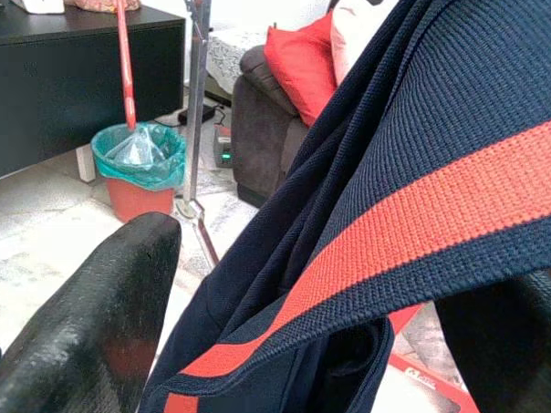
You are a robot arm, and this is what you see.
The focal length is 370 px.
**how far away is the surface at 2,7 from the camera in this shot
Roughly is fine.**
0.90m or so.

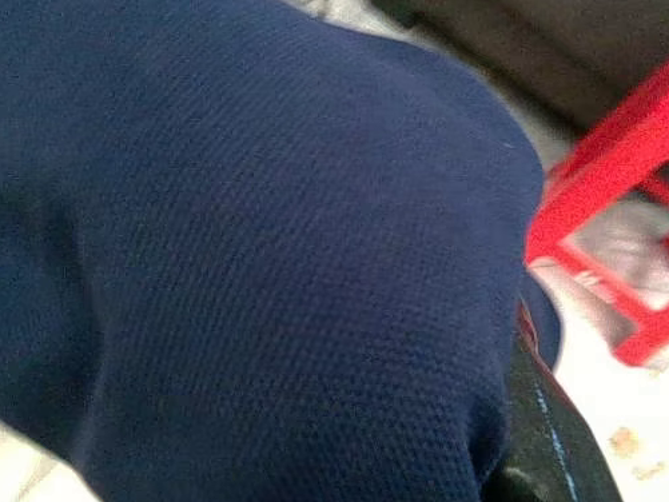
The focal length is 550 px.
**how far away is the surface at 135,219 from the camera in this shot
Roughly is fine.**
0.06m or so.

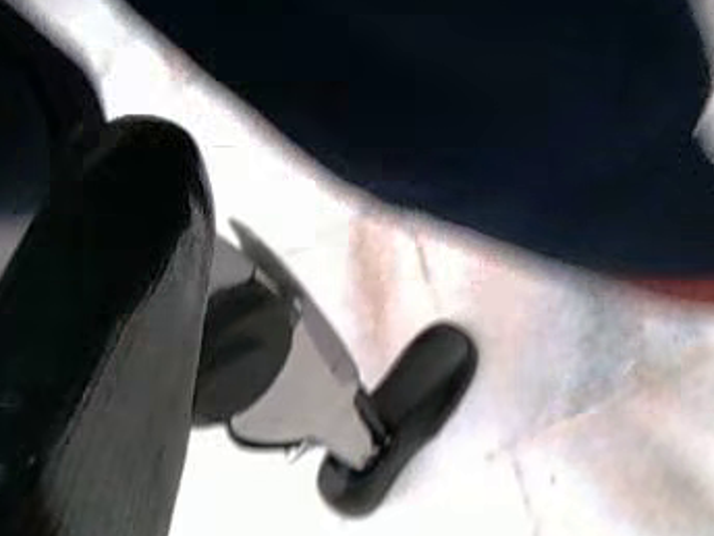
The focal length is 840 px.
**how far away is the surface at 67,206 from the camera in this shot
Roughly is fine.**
0.08m or so.

